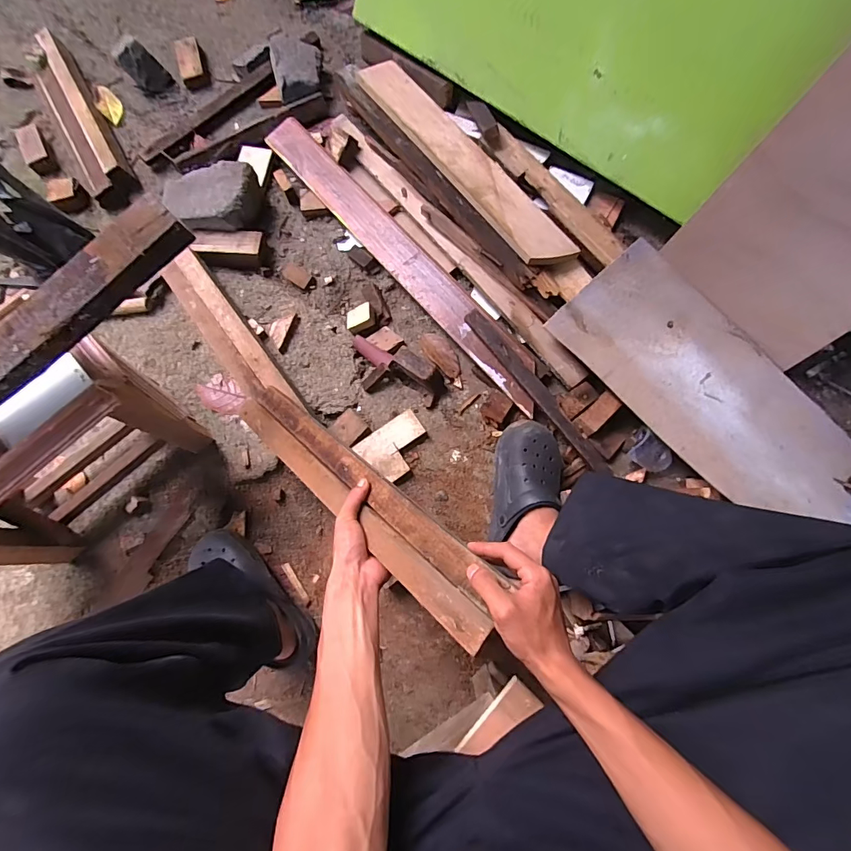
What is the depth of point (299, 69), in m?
1.01
